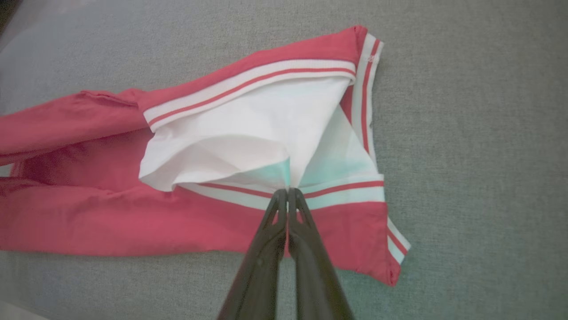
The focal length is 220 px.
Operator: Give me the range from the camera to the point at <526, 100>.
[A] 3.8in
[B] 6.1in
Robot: B
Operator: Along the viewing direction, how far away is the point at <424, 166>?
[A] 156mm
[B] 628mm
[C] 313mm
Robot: A
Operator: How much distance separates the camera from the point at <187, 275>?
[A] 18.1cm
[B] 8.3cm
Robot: A
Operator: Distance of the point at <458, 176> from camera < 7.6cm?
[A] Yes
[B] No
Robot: B
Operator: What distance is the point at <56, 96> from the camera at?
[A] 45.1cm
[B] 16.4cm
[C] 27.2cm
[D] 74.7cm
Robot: C
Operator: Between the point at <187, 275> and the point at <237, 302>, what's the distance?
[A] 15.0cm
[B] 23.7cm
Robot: A
